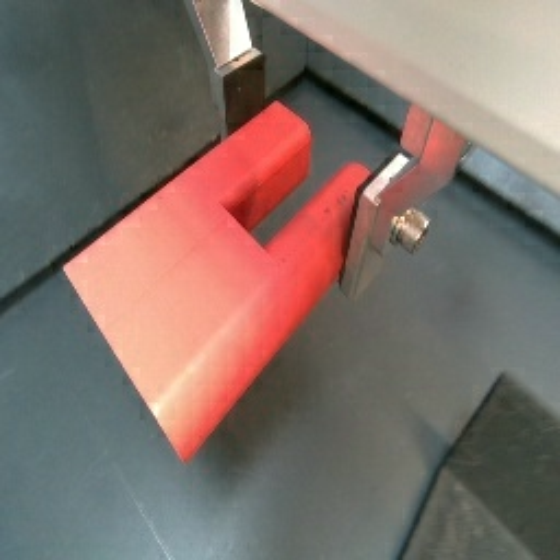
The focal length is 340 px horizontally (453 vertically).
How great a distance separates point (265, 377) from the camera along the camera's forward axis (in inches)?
6.98

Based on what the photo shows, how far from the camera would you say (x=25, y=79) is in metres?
0.18

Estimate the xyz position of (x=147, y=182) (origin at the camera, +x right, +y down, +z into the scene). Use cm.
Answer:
(-8.2, -4.9, 22.4)

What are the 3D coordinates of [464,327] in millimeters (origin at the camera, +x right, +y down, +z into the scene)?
(109, 19, 194)

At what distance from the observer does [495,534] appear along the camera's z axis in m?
0.14

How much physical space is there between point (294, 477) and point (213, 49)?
5.72 inches

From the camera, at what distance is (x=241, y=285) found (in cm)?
11.6

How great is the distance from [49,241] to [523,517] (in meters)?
0.25

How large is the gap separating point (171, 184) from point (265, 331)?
60 millimetres

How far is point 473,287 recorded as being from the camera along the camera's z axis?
0.677 feet

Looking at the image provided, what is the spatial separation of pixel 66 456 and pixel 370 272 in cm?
14.9

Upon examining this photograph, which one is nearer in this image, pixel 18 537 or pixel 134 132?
pixel 18 537

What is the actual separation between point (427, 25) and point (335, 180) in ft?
0.28

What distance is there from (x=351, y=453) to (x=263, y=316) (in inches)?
3.15

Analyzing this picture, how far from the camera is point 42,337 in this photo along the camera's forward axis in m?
0.18

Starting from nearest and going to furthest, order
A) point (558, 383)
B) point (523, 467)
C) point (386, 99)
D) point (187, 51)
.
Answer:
1. point (523, 467)
2. point (558, 383)
3. point (187, 51)
4. point (386, 99)

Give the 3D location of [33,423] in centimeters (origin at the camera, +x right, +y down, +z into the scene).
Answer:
(-11.5, 5.1, 16.3)

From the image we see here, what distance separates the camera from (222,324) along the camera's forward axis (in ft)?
0.35

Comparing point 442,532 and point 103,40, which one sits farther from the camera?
point 103,40

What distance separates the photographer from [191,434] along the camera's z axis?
0.10 metres

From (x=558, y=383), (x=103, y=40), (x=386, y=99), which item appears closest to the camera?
(x=558, y=383)

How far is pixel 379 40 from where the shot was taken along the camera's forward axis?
6.8 centimetres
